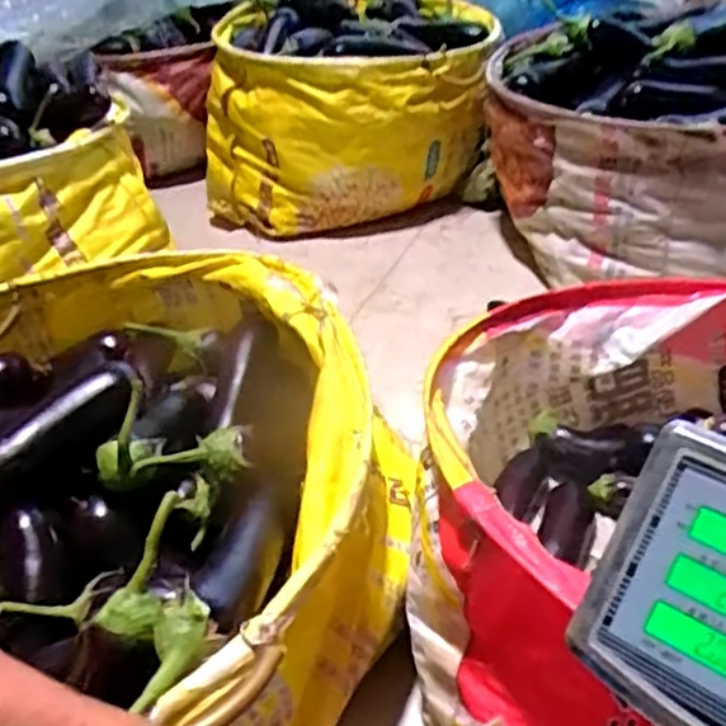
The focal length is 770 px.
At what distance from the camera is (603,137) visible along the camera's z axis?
1.09 metres

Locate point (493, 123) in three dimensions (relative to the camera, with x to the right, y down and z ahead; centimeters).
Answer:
(20.9, -38.4, 124.1)

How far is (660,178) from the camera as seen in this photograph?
103.6cm

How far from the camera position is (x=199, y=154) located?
1.72m

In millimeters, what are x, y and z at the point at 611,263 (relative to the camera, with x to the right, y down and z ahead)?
(367, -147, 1136)

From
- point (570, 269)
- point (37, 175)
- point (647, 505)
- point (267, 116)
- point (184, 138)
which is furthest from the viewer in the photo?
point (184, 138)

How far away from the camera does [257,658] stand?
47.2 cm

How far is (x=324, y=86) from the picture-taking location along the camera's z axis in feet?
4.06

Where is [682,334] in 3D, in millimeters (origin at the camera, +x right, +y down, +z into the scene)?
(387, -35, 926)

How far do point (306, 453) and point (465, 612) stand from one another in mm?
184

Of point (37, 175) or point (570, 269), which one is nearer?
point (37, 175)

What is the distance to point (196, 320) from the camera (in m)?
0.88

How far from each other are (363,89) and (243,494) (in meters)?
0.75

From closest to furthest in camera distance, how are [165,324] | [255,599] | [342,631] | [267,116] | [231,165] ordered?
[255,599] → [342,631] → [165,324] → [267,116] → [231,165]

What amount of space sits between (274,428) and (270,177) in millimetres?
761

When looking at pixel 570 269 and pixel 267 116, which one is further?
pixel 267 116

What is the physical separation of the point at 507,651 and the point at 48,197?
0.84 meters

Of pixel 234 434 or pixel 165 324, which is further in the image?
pixel 165 324

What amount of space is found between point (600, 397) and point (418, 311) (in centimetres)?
34.1

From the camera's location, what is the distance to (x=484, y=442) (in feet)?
2.94

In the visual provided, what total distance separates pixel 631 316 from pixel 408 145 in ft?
1.79

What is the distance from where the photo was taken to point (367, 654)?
0.63m

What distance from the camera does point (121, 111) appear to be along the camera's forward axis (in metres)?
1.19
